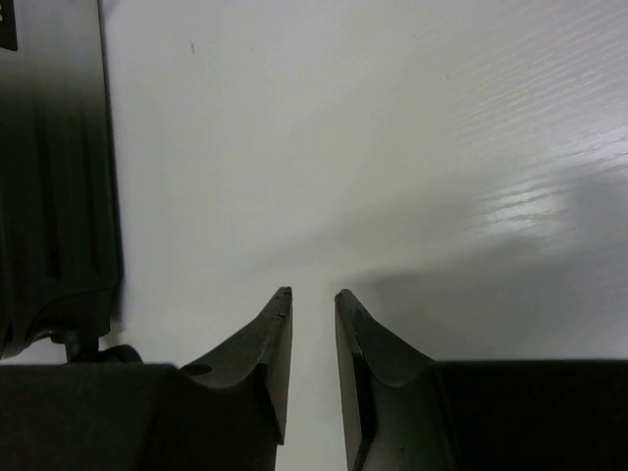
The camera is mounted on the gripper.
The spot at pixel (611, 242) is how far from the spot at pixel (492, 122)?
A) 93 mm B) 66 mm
B)
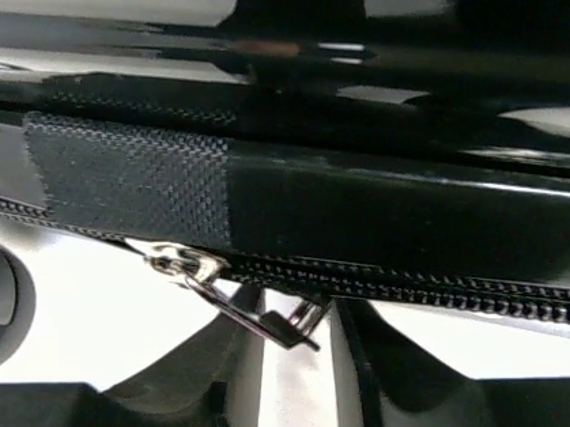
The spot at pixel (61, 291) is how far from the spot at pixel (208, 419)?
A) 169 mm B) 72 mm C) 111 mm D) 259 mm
A)
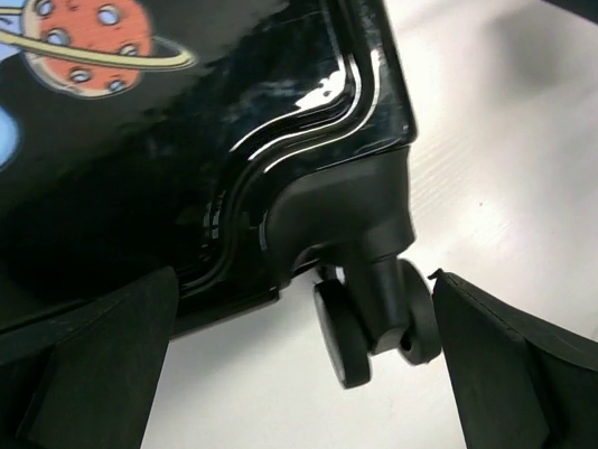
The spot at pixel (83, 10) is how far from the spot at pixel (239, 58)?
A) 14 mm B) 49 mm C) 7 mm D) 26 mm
B)
